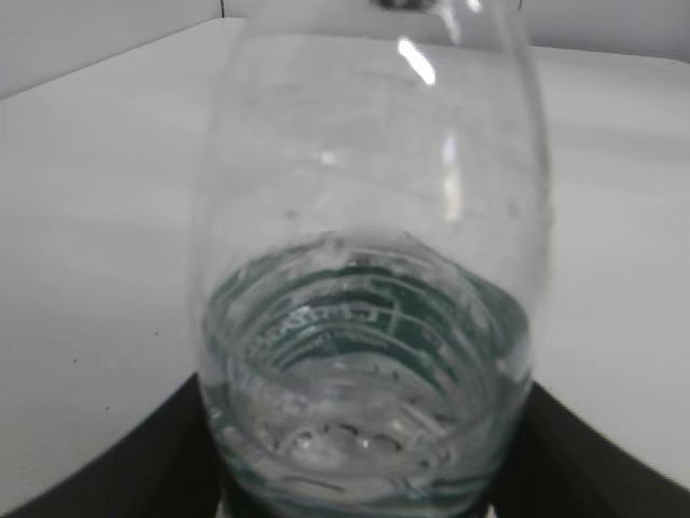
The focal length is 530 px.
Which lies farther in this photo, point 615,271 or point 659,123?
point 659,123

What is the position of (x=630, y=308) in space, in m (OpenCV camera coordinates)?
(0.126, 0.029, 0.236)

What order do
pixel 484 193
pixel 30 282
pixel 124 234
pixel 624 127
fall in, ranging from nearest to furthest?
pixel 30 282, pixel 124 234, pixel 484 193, pixel 624 127

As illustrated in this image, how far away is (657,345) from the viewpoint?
0.217 m

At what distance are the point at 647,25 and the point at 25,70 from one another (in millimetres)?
637

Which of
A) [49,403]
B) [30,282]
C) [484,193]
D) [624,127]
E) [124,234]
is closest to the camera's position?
[49,403]

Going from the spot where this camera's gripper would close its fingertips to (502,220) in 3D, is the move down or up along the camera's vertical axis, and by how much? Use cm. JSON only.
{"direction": "up", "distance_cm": 4.7}

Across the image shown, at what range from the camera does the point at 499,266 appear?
0.270 m

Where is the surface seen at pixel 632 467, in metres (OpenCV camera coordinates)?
(0.041, 0.032, 0.077)

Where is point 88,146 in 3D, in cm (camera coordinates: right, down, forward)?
(-17.5, -6.5, 36.6)

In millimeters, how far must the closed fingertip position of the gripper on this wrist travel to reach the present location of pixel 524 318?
140

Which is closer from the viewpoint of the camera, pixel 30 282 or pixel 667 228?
pixel 30 282

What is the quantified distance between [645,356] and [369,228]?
0.142 m

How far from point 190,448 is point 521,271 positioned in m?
0.211

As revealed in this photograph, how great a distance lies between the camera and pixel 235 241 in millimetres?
280

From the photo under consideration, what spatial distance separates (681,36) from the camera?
0.591 m

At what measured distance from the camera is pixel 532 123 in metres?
0.420

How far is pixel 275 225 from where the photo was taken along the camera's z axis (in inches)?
11.49

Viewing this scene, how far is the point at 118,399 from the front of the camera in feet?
0.600

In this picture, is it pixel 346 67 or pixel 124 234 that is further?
pixel 346 67

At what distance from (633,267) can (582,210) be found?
0.179 feet

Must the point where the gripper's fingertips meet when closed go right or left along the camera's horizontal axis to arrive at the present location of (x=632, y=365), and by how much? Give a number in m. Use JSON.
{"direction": "right", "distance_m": 0.108}

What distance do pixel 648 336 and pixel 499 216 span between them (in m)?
0.108

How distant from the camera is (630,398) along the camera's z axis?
0.634 ft

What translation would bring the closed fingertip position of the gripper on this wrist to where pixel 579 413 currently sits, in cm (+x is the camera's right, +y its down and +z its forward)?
(7.9, 2.5, 6.6)

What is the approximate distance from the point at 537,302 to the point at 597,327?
29 mm

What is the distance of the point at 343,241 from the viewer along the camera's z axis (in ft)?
0.906
